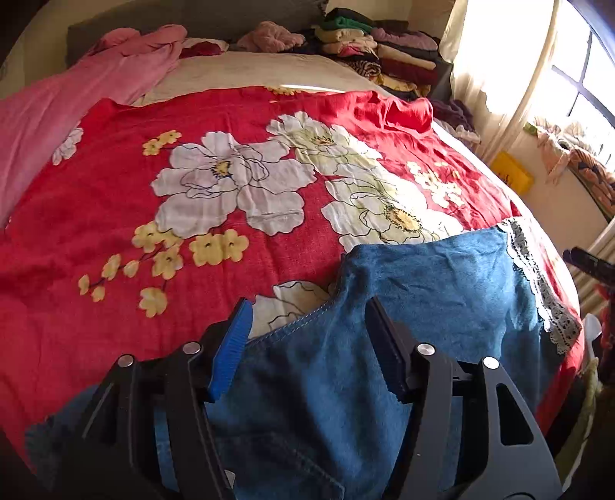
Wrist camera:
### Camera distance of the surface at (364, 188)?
Approximately 24.7 centimetres.

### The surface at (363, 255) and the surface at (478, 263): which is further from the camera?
The surface at (478, 263) lies farther out.

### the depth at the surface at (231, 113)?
Maybe 28.0 centimetres.

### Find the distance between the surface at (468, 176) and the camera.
About 33.4 centimetres.

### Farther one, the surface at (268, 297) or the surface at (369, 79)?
The surface at (369, 79) is more distant.

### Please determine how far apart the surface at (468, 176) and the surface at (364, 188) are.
Around 24.6 centimetres, point to point.

